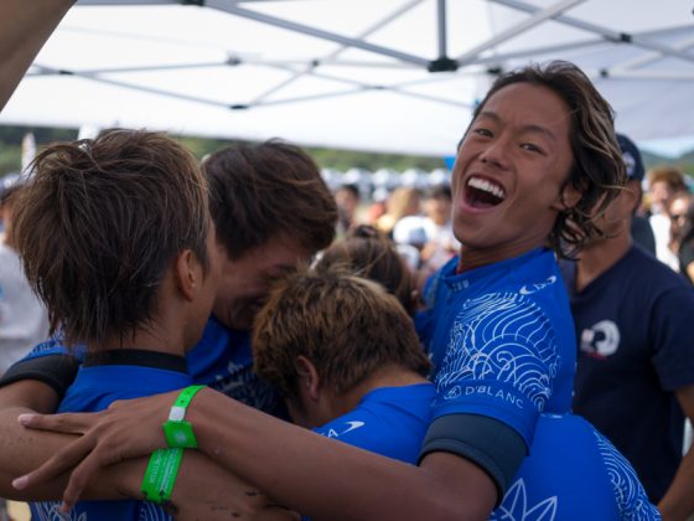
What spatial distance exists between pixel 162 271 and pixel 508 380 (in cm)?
61

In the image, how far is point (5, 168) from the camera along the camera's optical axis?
25.5 meters

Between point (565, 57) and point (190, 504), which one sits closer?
point (190, 504)

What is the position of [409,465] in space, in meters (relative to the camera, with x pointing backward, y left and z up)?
(-1.18, -0.09, -0.30)

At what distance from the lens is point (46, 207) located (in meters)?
1.36

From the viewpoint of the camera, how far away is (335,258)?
2238 millimetres

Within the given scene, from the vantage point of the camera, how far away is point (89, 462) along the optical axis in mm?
1168

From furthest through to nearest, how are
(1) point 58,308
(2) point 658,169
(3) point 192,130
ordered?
(2) point 658,169
(3) point 192,130
(1) point 58,308

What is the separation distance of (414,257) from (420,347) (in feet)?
15.7

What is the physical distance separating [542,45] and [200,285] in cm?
444

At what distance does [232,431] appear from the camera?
1178mm

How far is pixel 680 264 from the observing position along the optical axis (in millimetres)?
6944

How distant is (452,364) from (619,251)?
162cm

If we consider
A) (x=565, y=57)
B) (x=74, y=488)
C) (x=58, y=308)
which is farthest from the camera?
(x=565, y=57)

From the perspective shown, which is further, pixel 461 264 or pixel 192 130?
pixel 192 130

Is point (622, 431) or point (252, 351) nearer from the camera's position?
point (252, 351)

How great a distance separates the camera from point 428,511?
3.72ft

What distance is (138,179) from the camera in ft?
4.46

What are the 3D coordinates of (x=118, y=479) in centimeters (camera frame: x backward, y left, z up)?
(-120, 34, -33)

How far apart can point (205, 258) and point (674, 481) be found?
1.73 m

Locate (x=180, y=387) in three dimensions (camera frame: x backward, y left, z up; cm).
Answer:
(-138, 29, -22)

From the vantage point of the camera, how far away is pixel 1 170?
2779 cm

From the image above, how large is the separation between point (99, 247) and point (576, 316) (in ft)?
6.40
